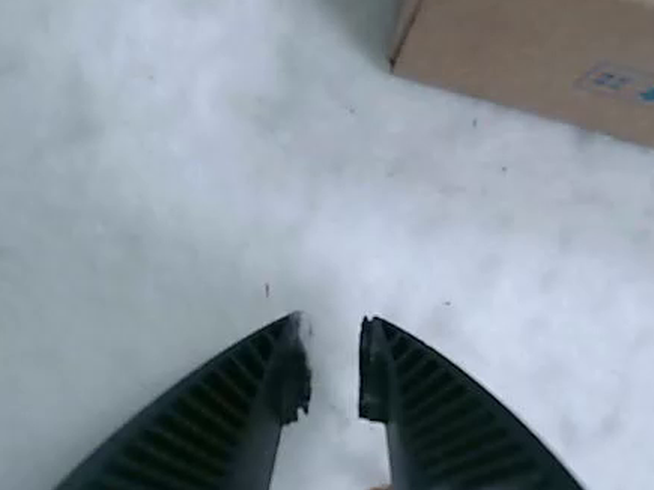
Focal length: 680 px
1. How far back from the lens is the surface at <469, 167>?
6.4 in
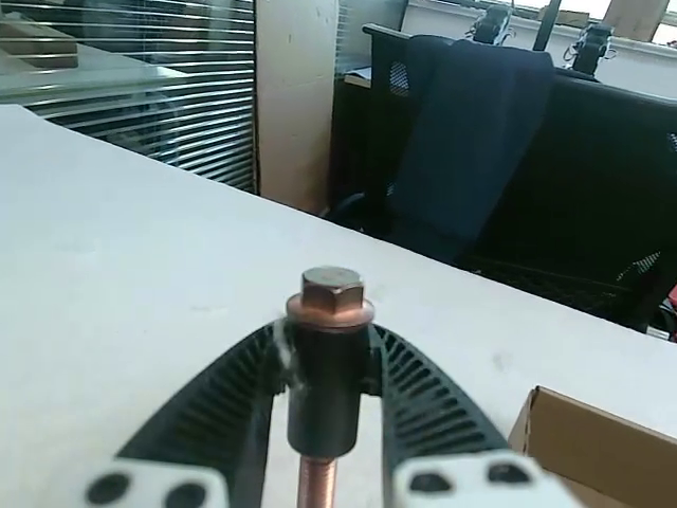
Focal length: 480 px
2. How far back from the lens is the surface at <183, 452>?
3.3 in
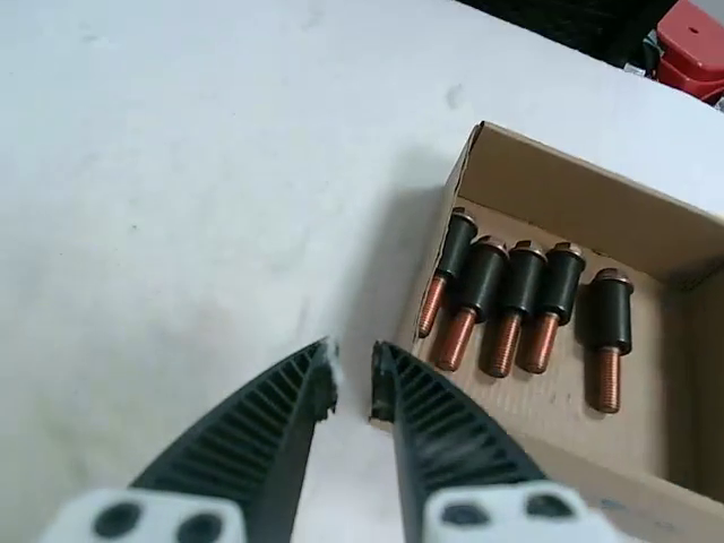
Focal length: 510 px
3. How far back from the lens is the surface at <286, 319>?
8.3 in
